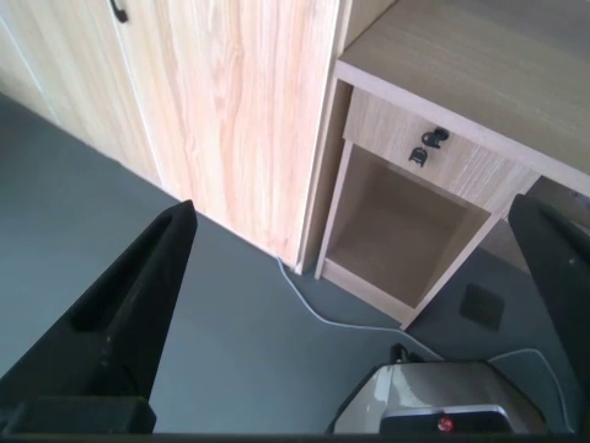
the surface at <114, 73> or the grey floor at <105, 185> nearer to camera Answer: surface at <114, 73>
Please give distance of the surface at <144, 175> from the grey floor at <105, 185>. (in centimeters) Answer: 21.9
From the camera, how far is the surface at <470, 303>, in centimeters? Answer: 114.5
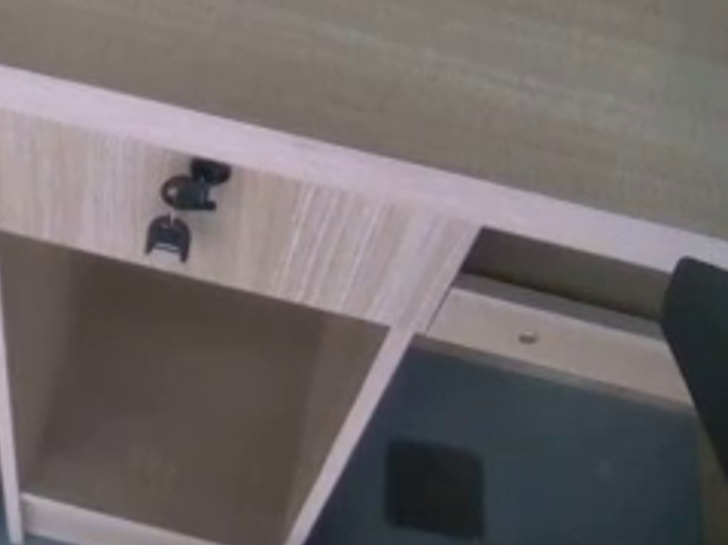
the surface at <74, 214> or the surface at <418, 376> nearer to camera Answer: surface at <74, 214>
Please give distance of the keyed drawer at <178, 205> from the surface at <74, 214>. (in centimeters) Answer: 7.6
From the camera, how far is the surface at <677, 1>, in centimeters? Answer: 63.4
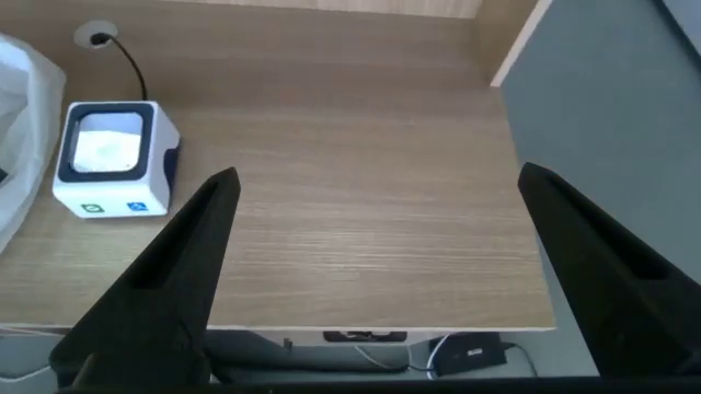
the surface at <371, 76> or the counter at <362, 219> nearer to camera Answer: counter at <362, 219>
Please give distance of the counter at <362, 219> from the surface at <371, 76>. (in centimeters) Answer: 23.5
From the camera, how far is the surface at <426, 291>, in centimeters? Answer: 39.0
